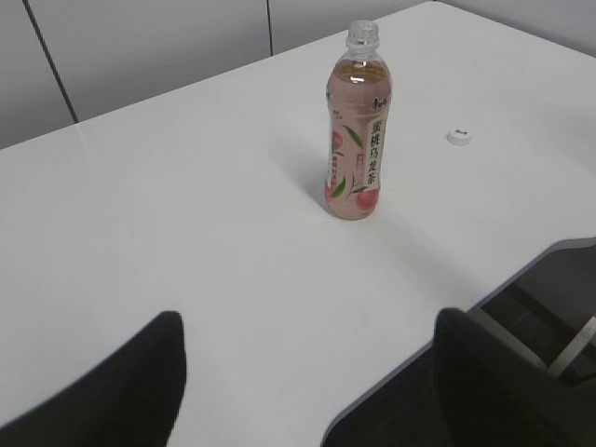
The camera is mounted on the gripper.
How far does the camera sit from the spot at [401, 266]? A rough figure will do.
46 cm
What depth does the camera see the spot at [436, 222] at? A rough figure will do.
51 cm
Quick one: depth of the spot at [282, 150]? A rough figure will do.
61 cm
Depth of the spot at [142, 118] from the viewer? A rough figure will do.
68 cm
